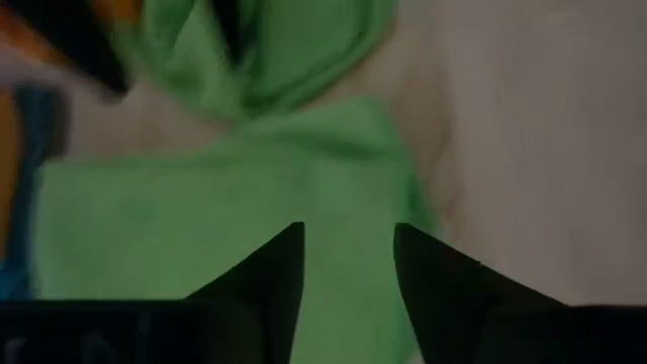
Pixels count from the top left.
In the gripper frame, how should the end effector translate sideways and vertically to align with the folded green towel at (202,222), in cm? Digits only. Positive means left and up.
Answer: [7.8, -2.5]
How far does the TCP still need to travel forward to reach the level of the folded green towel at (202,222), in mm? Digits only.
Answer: 64
